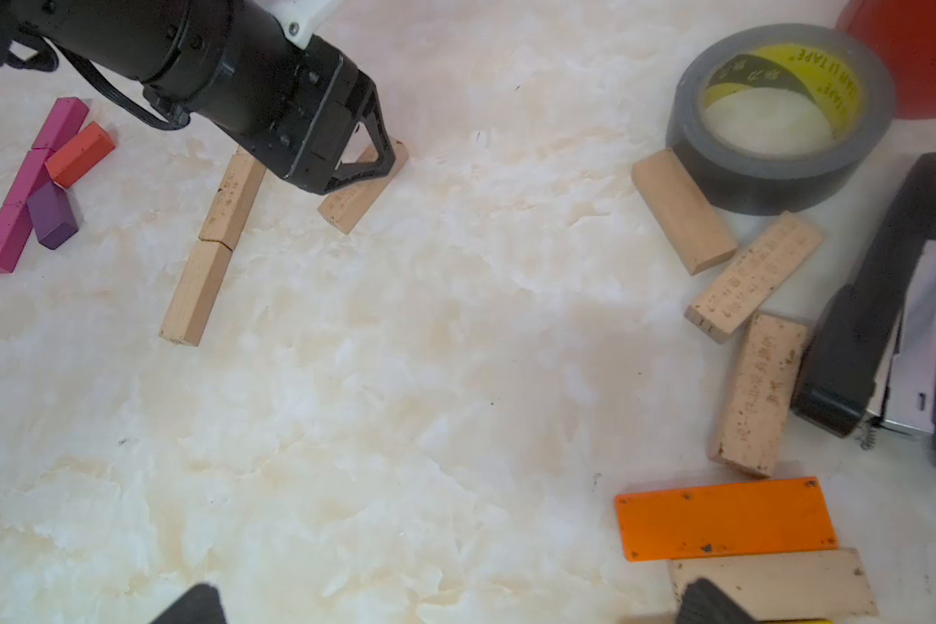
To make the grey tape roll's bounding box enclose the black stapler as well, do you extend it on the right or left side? Right
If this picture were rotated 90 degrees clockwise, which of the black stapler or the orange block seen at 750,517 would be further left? The orange block
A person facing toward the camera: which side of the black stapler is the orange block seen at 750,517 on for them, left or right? Right
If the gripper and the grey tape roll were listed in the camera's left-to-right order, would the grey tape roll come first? No
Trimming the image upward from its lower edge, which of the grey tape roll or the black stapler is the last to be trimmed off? The grey tape roll
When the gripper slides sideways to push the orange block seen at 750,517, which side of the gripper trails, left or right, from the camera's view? Left
